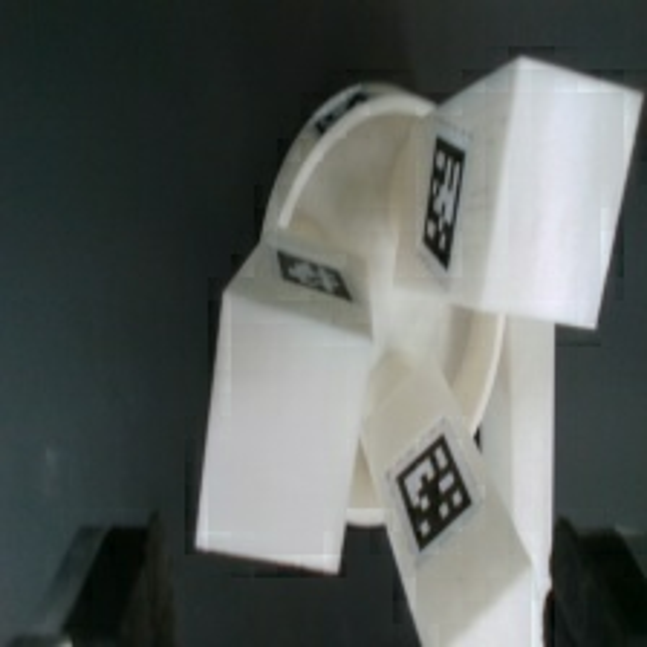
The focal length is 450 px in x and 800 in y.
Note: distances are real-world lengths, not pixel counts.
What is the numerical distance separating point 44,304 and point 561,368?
0.245 meters

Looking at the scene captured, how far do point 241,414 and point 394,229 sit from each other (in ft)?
0.365

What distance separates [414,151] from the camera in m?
0.165

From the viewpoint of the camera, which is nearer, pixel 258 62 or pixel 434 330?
pixel 258 62

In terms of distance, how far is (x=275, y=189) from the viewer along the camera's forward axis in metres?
0.190

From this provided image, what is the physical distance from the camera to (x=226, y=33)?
0.588 feet

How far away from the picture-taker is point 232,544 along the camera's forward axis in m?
0.109

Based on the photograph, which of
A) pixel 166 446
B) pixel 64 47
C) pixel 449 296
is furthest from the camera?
pixel 166 446

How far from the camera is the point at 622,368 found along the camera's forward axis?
0.248 meters

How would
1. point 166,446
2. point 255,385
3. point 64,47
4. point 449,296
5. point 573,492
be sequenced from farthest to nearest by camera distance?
point 573,492 → point 166,446 → point 64,47 → point 449,296 → point 255,385

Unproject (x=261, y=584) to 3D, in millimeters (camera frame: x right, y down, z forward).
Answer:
(-34, 77, 233)

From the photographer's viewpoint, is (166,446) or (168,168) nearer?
(168,168)

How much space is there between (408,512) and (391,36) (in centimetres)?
10.9

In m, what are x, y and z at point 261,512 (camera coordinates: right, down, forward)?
(-0.016, 0.026, 0.108)

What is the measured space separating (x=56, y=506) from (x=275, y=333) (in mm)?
158

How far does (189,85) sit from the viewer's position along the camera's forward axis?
181 millimetres

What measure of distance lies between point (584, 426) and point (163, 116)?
0.231 meters

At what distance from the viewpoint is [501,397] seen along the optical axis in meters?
0.208

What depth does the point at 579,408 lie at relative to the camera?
24.8 centimetres

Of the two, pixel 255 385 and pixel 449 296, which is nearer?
pixel 255 385

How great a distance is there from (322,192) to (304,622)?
0.132 m

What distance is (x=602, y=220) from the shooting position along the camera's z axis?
0.387 feet

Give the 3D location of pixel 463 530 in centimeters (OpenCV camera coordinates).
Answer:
(4.5, 4.0, 15.3)
